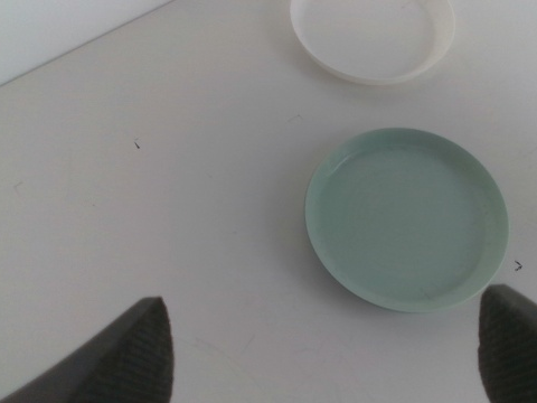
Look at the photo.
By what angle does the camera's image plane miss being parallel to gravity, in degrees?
60 deg
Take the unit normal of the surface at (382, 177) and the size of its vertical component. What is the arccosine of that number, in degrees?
13 deg
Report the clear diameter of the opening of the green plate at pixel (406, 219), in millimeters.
176 mm
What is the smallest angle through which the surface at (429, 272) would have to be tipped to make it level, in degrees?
11 deg
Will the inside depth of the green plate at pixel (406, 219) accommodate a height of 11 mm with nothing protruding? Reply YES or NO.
YES
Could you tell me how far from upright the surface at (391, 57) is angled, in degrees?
88 deg
